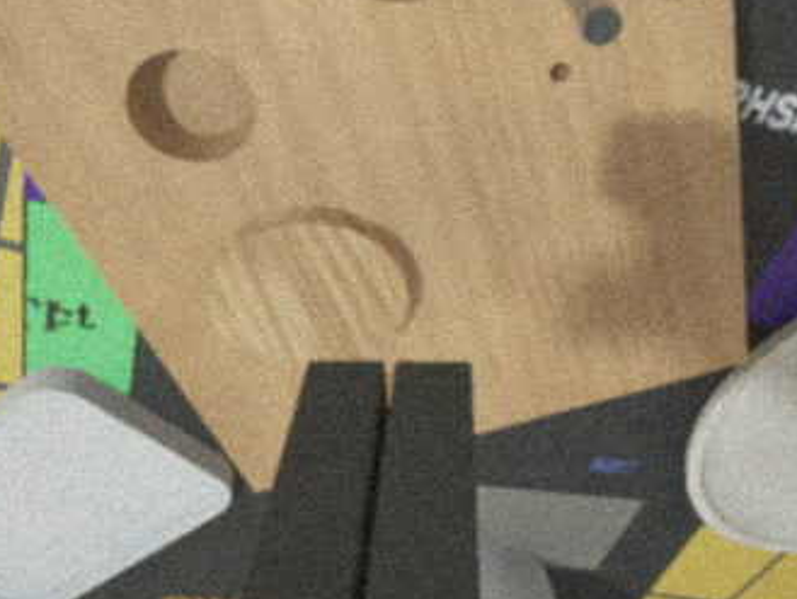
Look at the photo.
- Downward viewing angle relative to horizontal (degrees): 49
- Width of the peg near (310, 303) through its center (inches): 2
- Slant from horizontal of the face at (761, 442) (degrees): 0
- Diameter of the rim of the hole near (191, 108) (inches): 1
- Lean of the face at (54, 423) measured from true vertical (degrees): 90
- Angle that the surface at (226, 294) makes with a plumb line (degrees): 90
